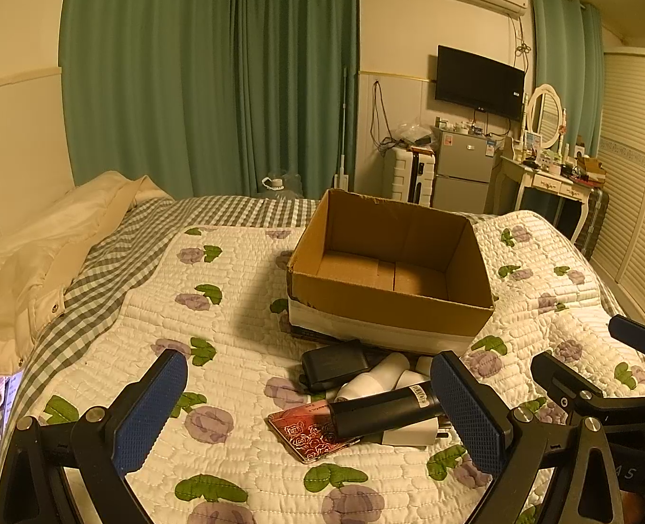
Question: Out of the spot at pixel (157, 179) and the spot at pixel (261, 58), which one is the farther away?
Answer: The spot at pixel (261, 58).

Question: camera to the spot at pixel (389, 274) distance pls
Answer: ~0.449 m.

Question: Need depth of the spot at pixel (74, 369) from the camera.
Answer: ~0.180 m.

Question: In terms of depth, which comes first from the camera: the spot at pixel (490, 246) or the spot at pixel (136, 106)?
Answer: The spot at pixel (490, 246).

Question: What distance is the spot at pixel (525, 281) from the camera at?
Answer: ~0.394 m.

